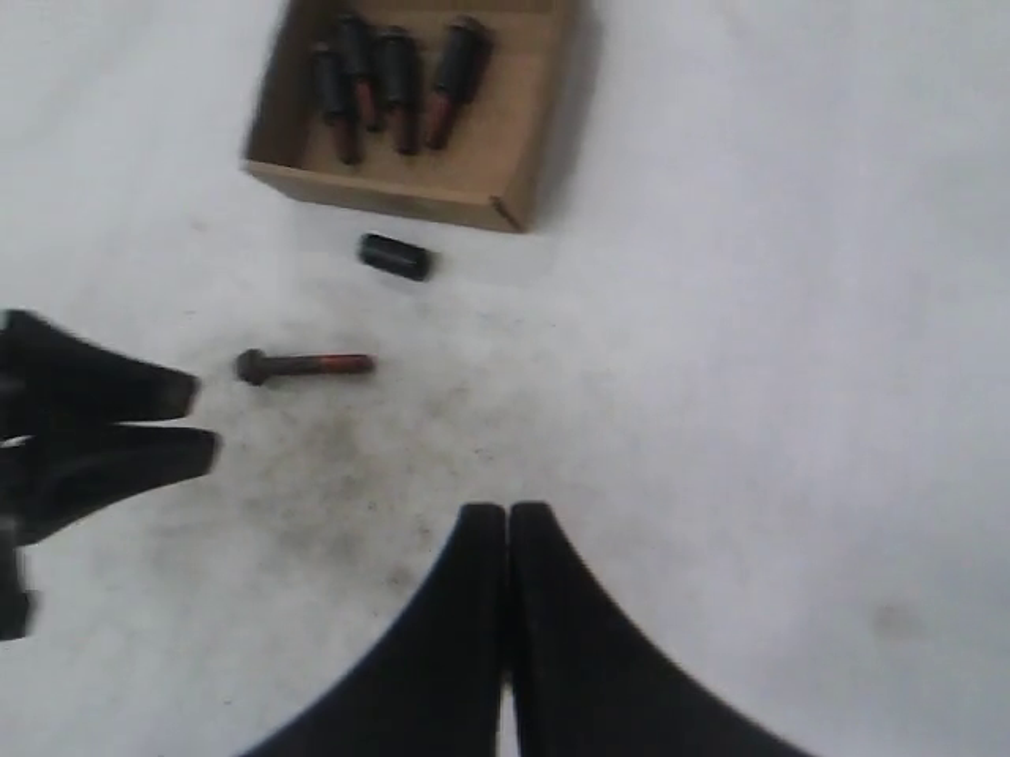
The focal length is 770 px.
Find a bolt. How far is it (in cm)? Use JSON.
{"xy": [308, 368], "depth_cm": 40.9}
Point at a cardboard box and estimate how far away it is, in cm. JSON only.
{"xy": [381, 190], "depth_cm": 38.8}
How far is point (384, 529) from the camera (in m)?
0.380
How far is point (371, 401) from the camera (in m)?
0.401
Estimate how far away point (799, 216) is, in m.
0.358
